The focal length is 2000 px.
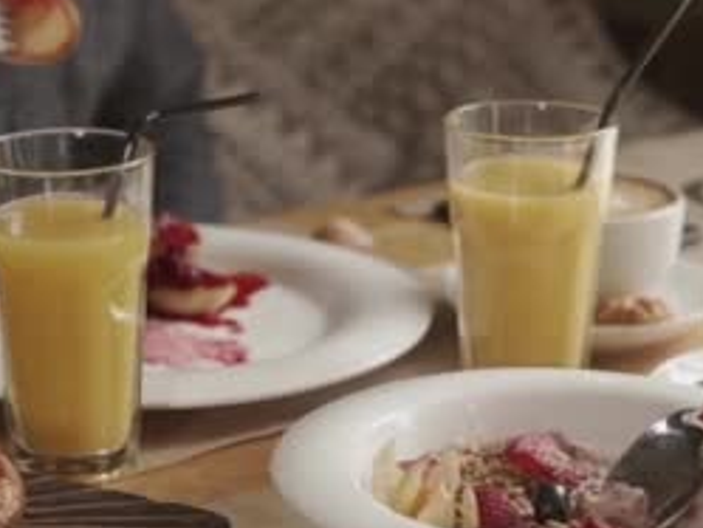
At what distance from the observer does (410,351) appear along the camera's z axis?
1.37 m

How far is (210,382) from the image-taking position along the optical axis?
124cm

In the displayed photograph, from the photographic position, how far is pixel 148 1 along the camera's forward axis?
208 centimetres

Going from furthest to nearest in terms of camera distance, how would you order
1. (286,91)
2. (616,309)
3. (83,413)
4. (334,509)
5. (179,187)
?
(286,91)
(179,187)
(616,309)
(83,413)
(334,509)

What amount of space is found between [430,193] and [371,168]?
3.88ft

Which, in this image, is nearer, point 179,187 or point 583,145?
point 583,145

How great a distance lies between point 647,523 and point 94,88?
110 centimetres

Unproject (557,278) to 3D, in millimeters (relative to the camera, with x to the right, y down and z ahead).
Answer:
(130, 9, 1284)

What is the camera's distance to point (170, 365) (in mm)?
1315

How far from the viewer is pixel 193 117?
2.04 m

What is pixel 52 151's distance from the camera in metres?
1.21

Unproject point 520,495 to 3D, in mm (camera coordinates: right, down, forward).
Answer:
(86, 117, 1023)

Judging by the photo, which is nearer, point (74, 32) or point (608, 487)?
point (608, 487)

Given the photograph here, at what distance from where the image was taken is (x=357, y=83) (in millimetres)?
3047

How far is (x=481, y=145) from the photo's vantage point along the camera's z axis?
50.1 inches

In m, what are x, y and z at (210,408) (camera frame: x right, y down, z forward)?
(-0.09, 0.09, 1.27)

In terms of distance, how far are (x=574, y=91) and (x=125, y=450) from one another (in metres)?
1.98

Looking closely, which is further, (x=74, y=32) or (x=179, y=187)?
(x=179, y=187)

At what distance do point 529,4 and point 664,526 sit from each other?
2212 mm

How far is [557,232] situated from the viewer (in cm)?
128

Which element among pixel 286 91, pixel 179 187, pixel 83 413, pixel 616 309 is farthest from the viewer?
pixel 286 91

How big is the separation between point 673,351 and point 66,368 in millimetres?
437

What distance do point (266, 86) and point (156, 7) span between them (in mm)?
868
